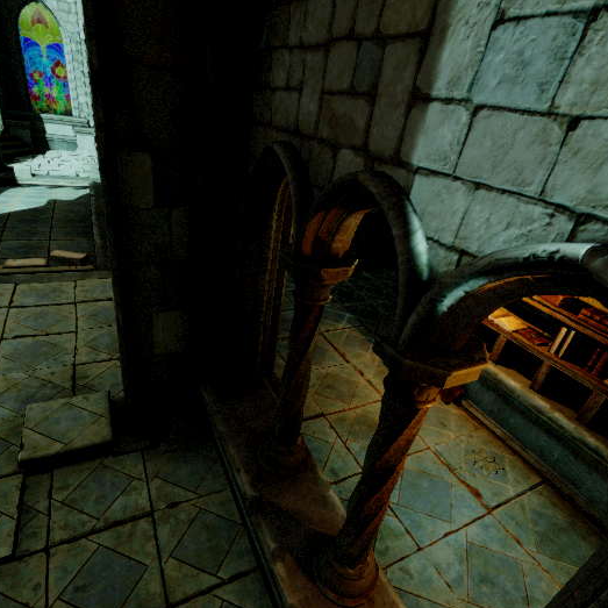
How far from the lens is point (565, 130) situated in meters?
1.04

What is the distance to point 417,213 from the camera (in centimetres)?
153

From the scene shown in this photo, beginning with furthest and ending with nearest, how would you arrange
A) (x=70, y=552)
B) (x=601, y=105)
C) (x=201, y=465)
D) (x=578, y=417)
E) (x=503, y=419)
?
(x=503, y=419) → (x=578, y=417) → (x=201, y=465) → (x=70, y=552) → (x=601, y=105)

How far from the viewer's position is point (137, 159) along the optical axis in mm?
2833

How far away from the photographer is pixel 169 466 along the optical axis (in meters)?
3.77

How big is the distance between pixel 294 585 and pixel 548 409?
3509 millimetres

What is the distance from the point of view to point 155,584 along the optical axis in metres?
2.83

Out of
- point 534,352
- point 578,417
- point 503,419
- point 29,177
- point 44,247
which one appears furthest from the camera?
point 29,177

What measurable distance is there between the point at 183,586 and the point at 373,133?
342cm

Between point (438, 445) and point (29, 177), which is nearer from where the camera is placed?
point (438, 445)

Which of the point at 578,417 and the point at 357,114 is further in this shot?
the point at 578,417

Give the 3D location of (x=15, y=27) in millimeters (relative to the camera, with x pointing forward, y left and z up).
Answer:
(15782, 12061, 11549)

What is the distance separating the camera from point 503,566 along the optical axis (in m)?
3.39

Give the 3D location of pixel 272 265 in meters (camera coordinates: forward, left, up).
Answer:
(3.28, 0.28, 0.33)

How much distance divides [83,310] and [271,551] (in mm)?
5182

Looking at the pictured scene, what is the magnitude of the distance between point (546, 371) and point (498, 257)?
4.08 meters

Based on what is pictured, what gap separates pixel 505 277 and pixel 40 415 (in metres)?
4.53

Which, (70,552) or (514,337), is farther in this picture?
(514,337)

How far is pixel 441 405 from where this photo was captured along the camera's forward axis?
5.35 m

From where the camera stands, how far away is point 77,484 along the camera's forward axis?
343cm

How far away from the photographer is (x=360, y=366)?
5.84 m

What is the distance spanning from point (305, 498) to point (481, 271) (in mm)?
2383

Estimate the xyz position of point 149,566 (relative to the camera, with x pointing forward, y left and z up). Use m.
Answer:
(2.93, 1.25, -2.13)
